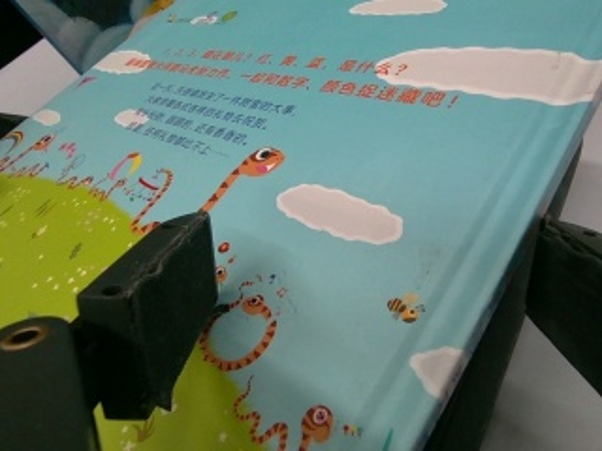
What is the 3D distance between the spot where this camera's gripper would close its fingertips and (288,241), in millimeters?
24

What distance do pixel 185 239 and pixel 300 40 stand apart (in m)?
0.126

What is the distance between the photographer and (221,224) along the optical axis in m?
0.118

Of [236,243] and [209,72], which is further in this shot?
[209,72]

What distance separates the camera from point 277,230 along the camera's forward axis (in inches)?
4.10

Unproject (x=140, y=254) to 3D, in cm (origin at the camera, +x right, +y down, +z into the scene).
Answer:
(-2.9, 0.5, 7.8)

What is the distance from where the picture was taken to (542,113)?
92 millimetres

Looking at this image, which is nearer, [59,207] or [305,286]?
[305,286]

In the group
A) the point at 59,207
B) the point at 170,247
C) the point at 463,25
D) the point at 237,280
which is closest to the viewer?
the point at 170,247

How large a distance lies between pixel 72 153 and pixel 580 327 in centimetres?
20.6

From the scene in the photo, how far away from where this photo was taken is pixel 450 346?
7.2 centimetres

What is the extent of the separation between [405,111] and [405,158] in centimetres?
2.1

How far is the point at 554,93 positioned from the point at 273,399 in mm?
95

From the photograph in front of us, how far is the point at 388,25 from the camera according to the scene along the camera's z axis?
15.7 cm

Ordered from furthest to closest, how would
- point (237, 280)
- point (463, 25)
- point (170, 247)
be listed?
1. point (463, 25)
2. point (237, 280)
3. point (170, 247)

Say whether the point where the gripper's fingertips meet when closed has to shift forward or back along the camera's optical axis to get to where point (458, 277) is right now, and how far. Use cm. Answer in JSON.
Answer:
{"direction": "back", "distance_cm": 3.2}

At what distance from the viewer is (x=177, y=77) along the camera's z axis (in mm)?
200

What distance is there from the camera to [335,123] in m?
0.127

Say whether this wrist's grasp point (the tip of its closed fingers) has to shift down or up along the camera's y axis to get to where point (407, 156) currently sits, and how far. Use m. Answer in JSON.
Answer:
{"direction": "up", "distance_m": 0.024}

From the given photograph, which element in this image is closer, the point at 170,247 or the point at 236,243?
the point at 170,247

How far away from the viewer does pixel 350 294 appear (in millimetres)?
86

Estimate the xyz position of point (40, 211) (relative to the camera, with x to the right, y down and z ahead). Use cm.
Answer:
(-10.7, -0.6, 17.8)

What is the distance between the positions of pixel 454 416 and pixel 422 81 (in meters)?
0.092

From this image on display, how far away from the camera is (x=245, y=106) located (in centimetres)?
16.4

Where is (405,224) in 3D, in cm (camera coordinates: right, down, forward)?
(2.4, 0.0, 9.0)

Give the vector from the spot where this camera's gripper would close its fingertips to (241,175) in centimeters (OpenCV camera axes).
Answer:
(-3.7, -2.2, 2.0)

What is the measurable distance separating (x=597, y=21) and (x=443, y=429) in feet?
0.366
